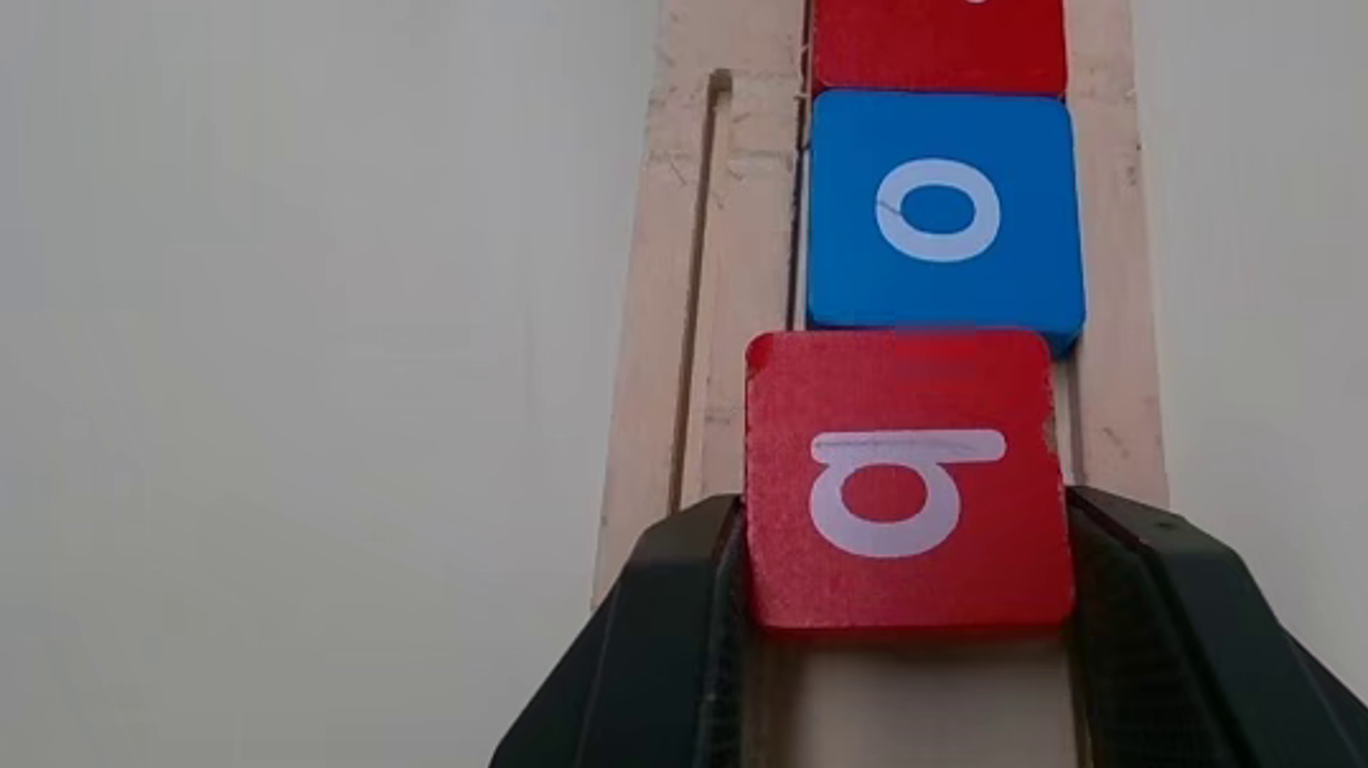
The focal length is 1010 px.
will need to grip the red block at column 906, row 514, how wide is it
In mm, please.
Approx. 29 millimeters
what is distance between the blue block at column 942, row 192 and the red block at column 906, row 514
In mm, please.
Approx. 41 millimeters
Farther one, the blue block at column 942, row 192 or the red block at column 906, row 514?
The blue block
